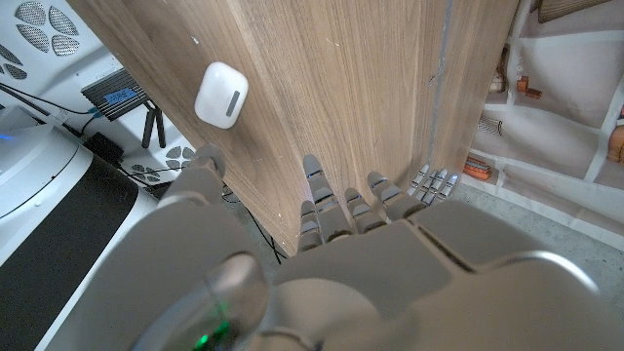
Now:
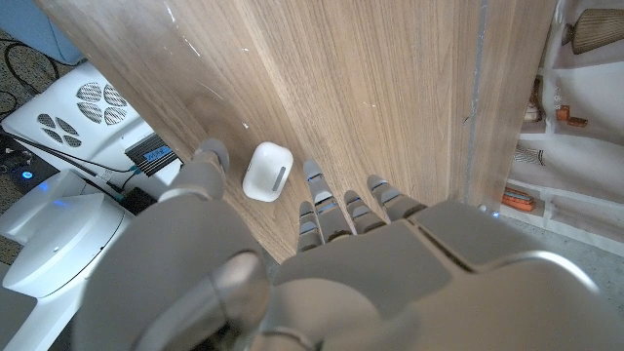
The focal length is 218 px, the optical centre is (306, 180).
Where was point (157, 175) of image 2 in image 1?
[120, 121]
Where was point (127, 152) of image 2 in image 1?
[84, 91]
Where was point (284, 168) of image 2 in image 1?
[238, 92]
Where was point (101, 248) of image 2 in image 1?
[53, 177]
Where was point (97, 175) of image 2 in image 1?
[50, 114]
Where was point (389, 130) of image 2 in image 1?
[353, 75]
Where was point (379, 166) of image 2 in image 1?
[342, 112]
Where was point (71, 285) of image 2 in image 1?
[20, 210]
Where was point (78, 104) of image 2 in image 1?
[18, 26]
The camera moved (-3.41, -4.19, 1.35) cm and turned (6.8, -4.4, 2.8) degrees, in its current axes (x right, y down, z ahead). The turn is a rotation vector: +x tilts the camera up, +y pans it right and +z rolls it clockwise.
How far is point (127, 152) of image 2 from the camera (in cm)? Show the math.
Same point in image 1: (84, 91)
Lens distortion: small, but non-square pixels can throw off triangulation
Estimated depth ≈ 62.2 cm
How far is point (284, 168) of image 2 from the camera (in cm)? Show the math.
Same point in image 1: (238, 92)
Lens distortion: small, but non-square pixels can throw off triangulation
Estimated depth ≈ 22.9 cm
